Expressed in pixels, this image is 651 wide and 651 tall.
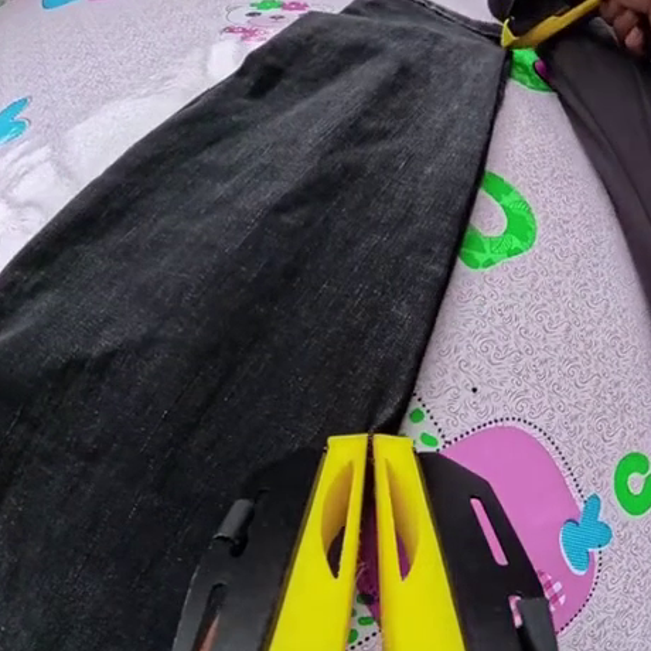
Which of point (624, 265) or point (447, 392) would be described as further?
point (624, 265)

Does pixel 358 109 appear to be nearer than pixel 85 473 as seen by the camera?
No

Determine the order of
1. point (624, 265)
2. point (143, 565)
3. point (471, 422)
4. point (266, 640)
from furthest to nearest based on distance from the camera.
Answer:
point (624, 265) > point (471, 422) > point (143, 565) > point (266, 640)

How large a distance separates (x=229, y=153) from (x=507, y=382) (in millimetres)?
168

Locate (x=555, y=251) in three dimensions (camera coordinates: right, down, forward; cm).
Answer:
(12.4, -4.8, 20.2)

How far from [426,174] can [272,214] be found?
0.083m

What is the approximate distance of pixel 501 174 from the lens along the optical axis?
22.0cm

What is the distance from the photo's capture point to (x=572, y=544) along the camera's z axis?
135 millimetres

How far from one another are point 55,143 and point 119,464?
0.200 meters

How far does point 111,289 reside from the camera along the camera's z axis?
151 mm

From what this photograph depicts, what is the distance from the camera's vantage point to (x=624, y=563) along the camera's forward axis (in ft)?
0.437

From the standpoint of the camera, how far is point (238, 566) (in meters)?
0.070

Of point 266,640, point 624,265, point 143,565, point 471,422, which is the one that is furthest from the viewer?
point 624,265

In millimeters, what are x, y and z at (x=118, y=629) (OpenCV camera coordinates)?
(-74, 95, 97)

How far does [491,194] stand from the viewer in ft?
0.694

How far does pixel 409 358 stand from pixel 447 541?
0.290ft

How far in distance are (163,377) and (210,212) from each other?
0.247 ft

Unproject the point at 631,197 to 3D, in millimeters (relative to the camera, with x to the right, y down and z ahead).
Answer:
(192, -98, 213)

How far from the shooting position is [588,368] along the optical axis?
0.174m

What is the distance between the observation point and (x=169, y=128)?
0.194 m

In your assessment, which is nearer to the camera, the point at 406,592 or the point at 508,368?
the point at 406,592

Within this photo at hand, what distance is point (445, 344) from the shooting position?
0.167 meters

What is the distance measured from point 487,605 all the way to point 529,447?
11.1cm
